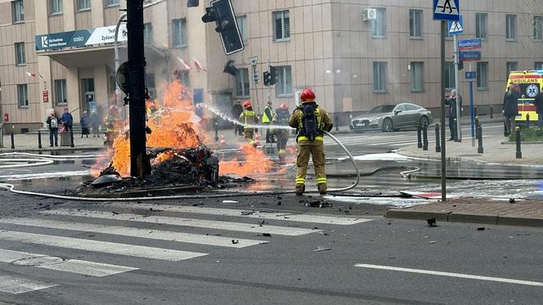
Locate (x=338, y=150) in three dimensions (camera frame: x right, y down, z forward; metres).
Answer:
(2.22, -0.05, 26.03)

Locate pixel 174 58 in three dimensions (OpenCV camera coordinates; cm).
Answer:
(-315, -305, 2533)

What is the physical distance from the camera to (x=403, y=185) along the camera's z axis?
564 inches

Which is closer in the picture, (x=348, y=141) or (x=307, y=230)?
(x=307, y=230)

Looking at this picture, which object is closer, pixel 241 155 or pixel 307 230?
pixel 307 230

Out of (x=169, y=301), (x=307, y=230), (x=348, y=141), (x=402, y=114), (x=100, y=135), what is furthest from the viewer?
(x=100, y=135)

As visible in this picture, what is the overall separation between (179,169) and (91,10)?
37.5 meters

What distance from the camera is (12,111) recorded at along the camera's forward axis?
189 ft

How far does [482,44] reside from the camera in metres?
43.1

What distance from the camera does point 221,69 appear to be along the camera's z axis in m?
36.8

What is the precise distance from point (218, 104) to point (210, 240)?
3083 centimetres

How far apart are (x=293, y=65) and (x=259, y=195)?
27824 millimetres

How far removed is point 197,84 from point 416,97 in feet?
55.4

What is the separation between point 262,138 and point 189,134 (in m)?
16.4

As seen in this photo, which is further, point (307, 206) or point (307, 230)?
point (307, 206)

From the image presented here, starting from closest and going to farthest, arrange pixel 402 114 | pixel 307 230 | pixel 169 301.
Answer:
pixel 169 301
pixel 307 230
pixel 402 114

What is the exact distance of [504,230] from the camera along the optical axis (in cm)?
891

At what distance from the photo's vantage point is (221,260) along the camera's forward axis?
309 inches

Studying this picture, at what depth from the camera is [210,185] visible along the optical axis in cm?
1453

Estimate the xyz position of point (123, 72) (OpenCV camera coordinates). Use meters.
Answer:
(-2.68, -1.45, 14.06)

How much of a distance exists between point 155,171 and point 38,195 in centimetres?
216

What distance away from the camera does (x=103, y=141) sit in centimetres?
3903

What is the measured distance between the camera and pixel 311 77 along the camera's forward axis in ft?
127
